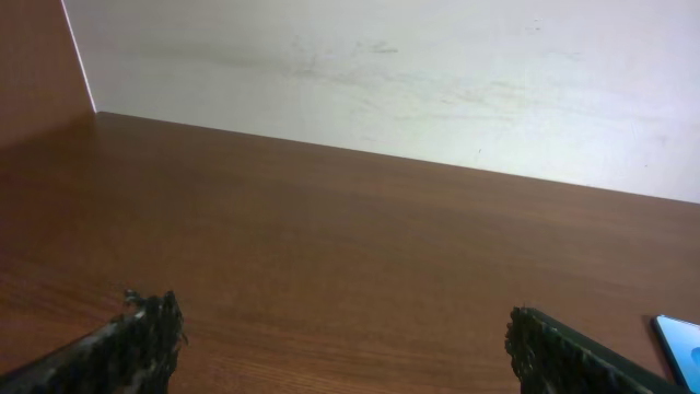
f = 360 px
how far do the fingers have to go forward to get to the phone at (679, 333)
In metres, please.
0.17 metres along the approach axis.
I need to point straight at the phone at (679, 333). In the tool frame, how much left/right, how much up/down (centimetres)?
Move the gripper 31 centimetres to the right and 18 centimetres down.
